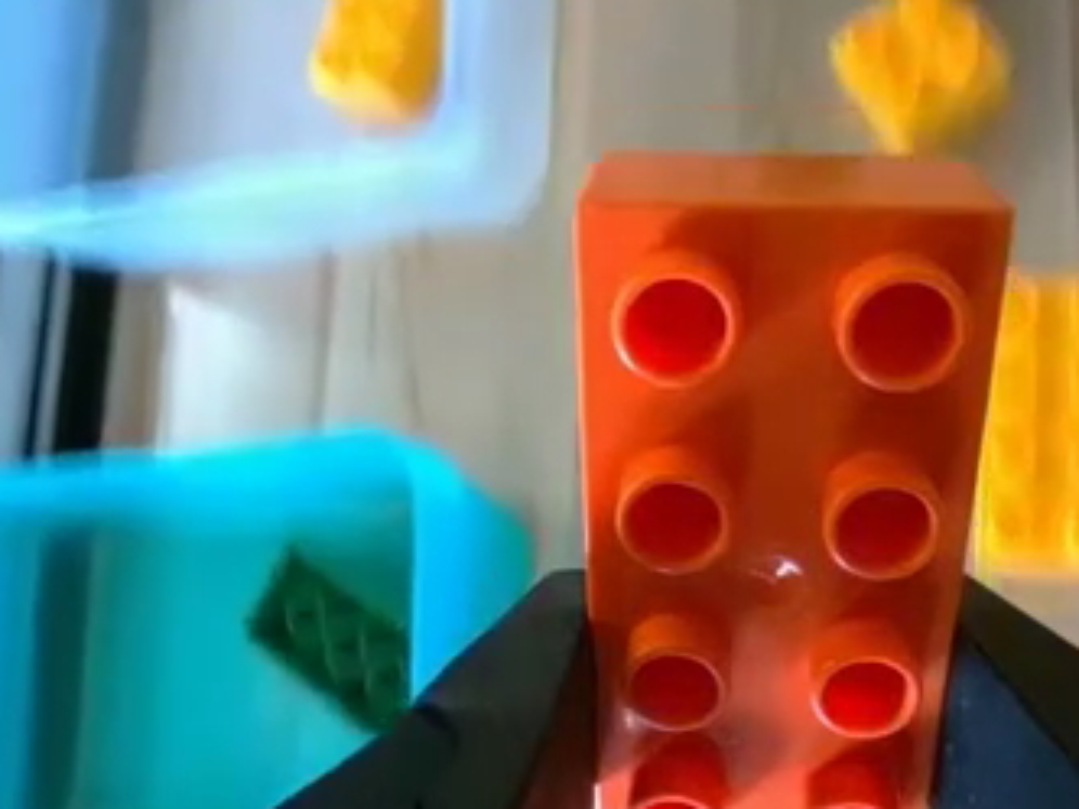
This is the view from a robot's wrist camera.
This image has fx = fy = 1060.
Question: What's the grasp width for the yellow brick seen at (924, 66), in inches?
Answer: Maybe 1.4in.

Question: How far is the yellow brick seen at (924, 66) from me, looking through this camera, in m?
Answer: 0.257m or so.

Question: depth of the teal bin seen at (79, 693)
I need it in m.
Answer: 0.347m, roughly.

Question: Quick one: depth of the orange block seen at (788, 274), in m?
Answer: That's 0.076m.

